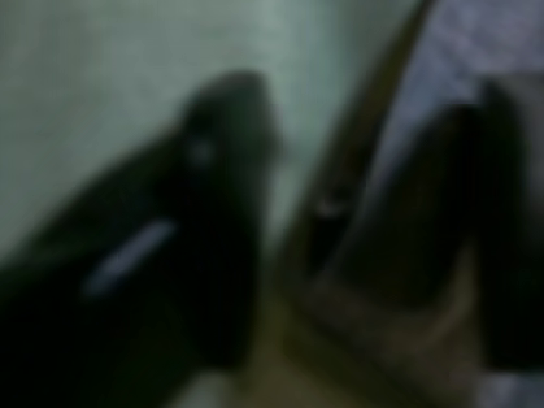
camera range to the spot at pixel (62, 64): 109 mm.
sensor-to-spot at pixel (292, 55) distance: 113 mm.
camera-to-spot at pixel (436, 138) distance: 105 mm.
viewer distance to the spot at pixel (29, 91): 108 mm.
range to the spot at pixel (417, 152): 104 mm.
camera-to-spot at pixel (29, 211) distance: 107 mm.
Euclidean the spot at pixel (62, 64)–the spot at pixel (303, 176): 39 mm.
